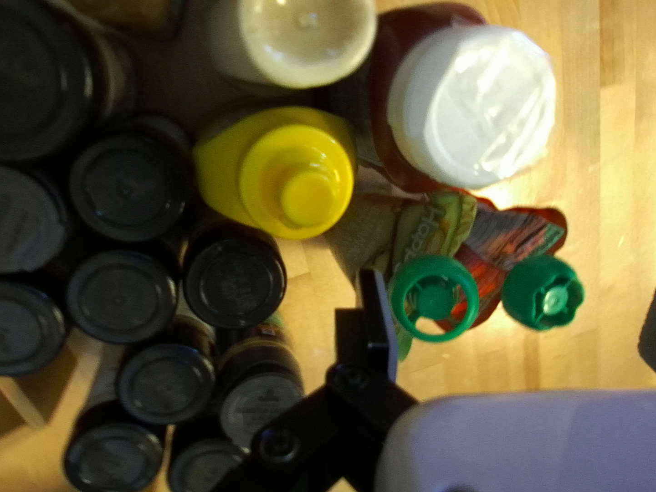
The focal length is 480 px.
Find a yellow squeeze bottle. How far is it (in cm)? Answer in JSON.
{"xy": [298, 183], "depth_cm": 14.7}
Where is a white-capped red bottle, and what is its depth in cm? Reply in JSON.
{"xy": [470, 109], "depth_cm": 15.7}
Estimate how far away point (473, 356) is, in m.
0.389
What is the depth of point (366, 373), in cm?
10.8
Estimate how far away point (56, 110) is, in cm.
15.1
